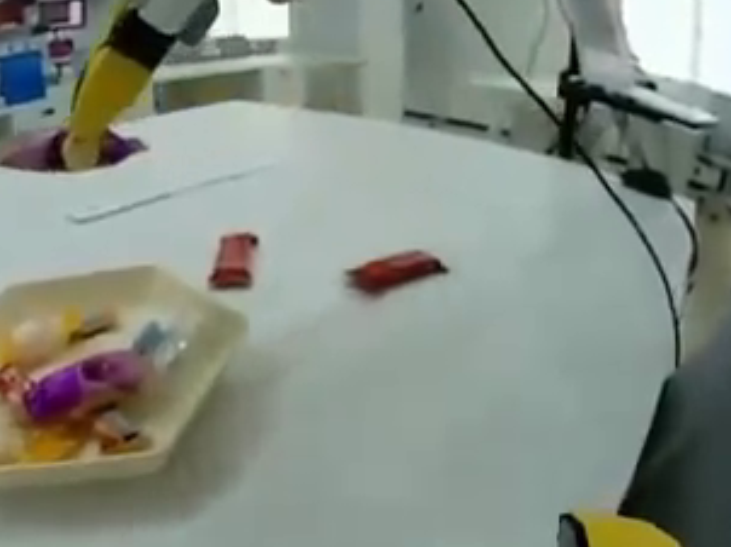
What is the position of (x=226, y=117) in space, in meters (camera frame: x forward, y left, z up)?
(1.138, 0.314, 0.373)

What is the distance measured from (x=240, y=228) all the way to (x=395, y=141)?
19.58 inches

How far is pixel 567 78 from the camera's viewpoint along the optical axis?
0.92m

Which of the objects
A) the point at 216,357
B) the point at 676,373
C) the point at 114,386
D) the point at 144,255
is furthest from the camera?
the point at 144,255

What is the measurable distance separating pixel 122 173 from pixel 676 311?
29.66 inches

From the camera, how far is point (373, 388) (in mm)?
306

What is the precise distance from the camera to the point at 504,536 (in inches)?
8.44

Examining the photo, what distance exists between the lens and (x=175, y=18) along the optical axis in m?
0.20

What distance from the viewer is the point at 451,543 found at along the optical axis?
20.9 cm

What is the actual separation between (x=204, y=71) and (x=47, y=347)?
2909 mm

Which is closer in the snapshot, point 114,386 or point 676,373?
point 114,386

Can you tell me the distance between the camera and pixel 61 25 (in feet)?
14.41

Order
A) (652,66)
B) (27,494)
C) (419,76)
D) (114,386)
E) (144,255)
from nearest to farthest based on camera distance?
1. (27,494)
2. (114,386)
3. (144,255)
4. (652,66)
5. (419,76)

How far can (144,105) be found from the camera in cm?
247.4

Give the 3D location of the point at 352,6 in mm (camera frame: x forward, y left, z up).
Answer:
(4103, 4, 2353)

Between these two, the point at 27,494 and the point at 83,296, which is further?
the point at 83,296

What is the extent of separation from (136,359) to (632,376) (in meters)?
0.34

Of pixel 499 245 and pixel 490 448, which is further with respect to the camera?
pixel 499 245

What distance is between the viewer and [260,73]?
302.7cm

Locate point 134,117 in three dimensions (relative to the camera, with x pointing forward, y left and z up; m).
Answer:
(2.447, 1.194, 0.860)

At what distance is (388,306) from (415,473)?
0.546 ft

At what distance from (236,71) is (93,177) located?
2532 millimetres

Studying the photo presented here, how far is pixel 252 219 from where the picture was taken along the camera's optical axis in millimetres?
550
